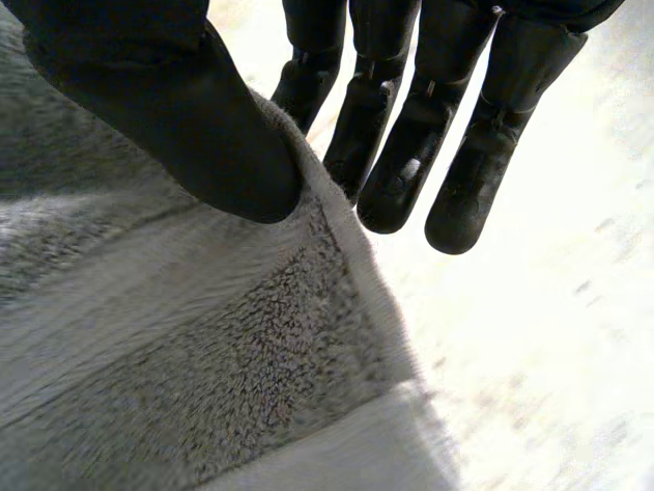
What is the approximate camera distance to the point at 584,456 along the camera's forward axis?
20.12 inches

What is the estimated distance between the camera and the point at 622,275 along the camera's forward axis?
0.605m

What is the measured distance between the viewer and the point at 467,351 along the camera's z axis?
0.550 meters

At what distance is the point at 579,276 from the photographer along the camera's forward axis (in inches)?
23.64

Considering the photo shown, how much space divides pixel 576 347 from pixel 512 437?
0.517 feet

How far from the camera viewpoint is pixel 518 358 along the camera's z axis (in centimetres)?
55.1

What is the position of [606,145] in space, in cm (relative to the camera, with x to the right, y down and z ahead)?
(47.2, -16.8, 68.4)

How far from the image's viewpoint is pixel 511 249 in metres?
0.609

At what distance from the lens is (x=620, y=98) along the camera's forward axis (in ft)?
2.340

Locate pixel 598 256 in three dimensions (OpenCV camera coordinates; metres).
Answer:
(0.410, 0.017, 0.614)

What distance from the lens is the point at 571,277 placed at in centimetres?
59.9

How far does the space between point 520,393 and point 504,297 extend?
0.129 metres

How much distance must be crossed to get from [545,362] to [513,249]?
164 millimetres

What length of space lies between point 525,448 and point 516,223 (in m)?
0.313
